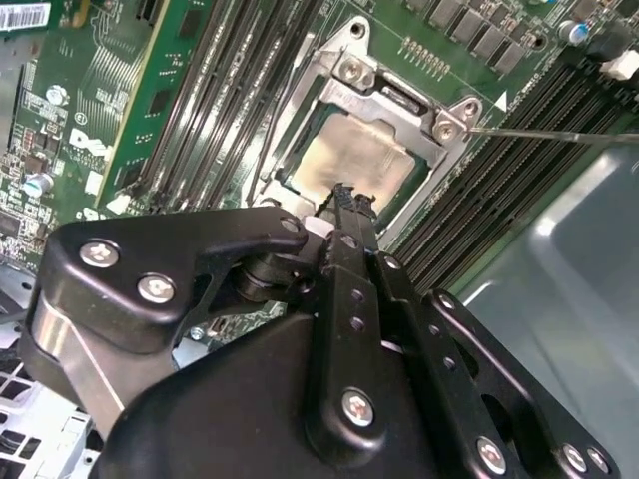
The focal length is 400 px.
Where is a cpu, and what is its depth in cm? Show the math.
Pixel: (374, 150)
Opposite edges: (314, 138), (396, 193)
Apparent size = √((396 - 314)² + (193 - 138)²) = 99 px
Actual size ≈ 4.3 cm
Distance = focal length × actual size / apparent size = 400 × 4.3 / 99 = 17.4 cm
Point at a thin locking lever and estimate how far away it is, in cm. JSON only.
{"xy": [559, 135], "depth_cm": 16.5}
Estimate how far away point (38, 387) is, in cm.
23.2
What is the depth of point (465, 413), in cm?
7.2
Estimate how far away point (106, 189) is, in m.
0.148
